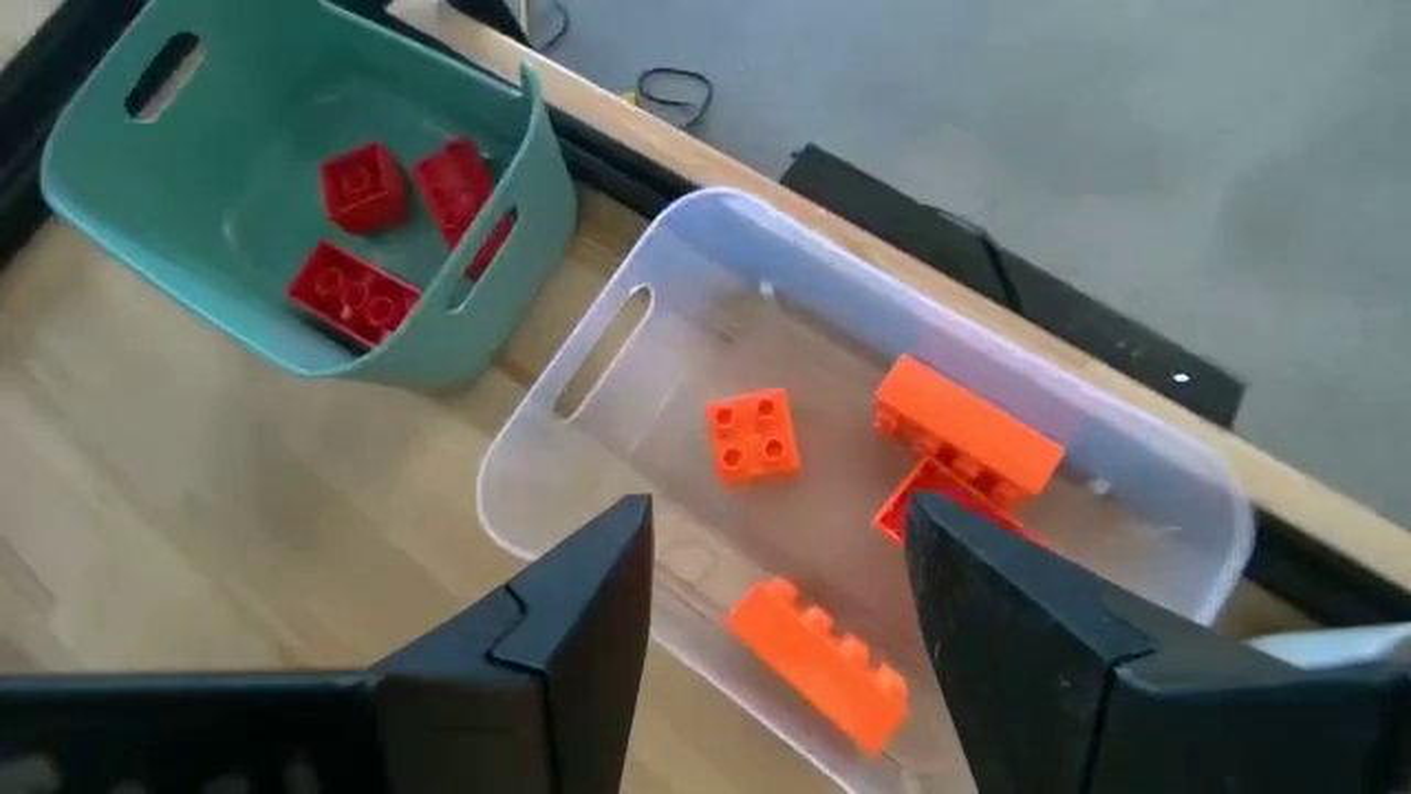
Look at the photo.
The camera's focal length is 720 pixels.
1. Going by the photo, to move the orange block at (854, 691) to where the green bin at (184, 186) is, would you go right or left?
Left
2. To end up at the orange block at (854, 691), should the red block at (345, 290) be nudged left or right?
Right
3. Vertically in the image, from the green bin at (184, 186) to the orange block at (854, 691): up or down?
Down
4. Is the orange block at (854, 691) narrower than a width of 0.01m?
No
